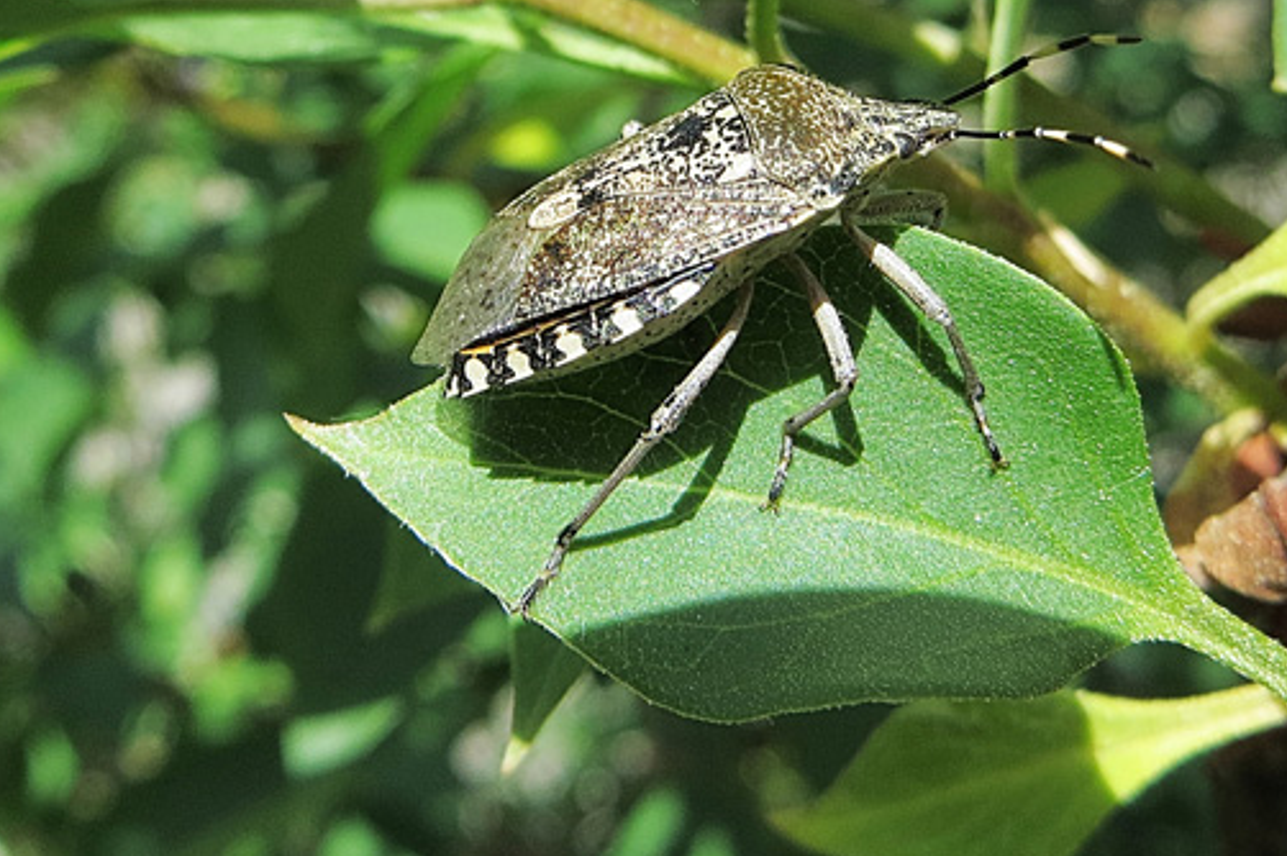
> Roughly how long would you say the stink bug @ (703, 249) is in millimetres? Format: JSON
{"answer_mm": 20}
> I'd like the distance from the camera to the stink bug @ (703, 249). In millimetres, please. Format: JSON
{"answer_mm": 66}
